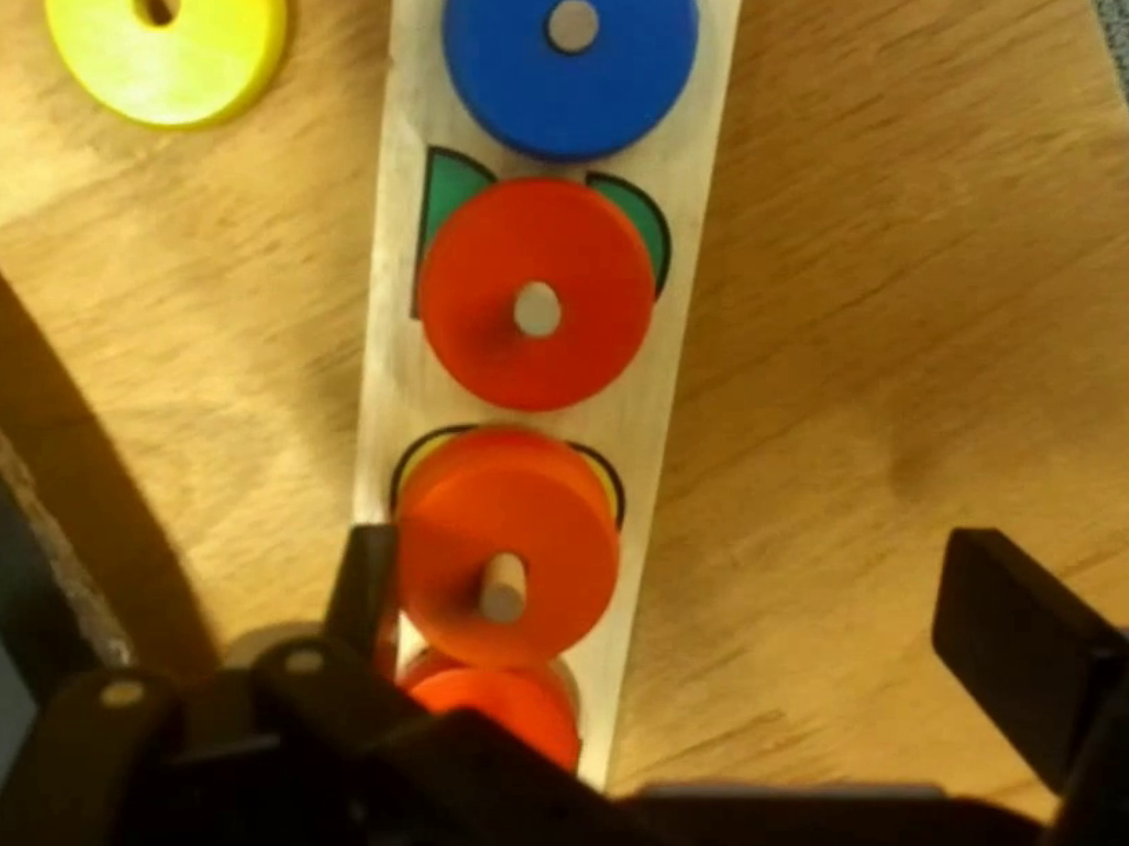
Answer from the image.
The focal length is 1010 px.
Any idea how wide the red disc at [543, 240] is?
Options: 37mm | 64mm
37mm
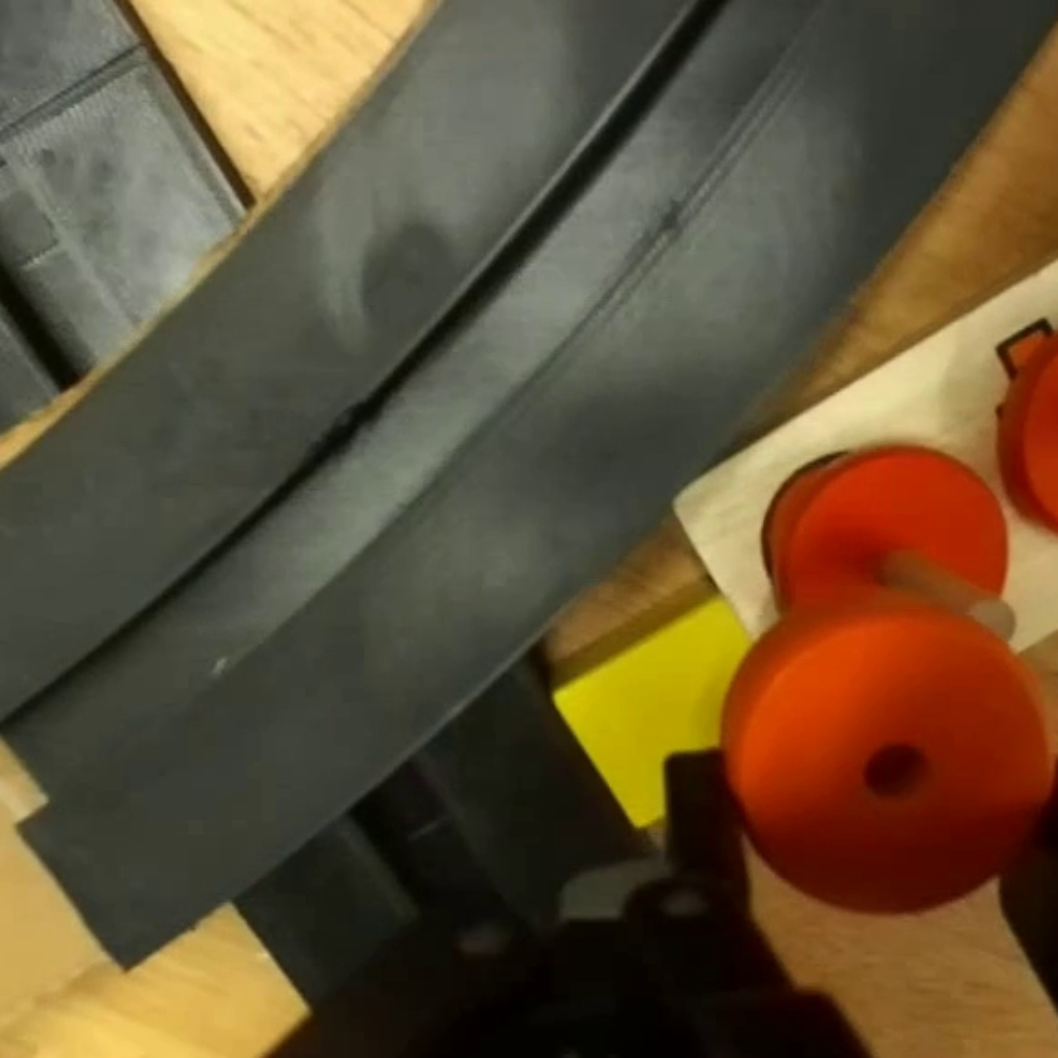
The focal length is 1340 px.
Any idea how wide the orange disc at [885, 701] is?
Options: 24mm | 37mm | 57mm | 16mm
37mm
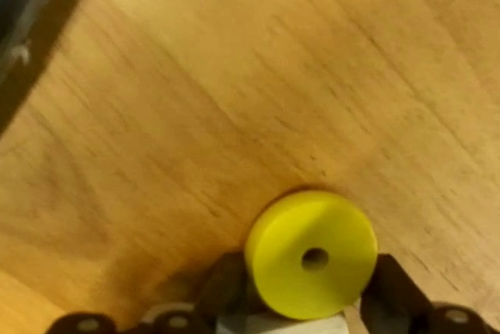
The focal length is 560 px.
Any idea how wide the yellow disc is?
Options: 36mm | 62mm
36mm
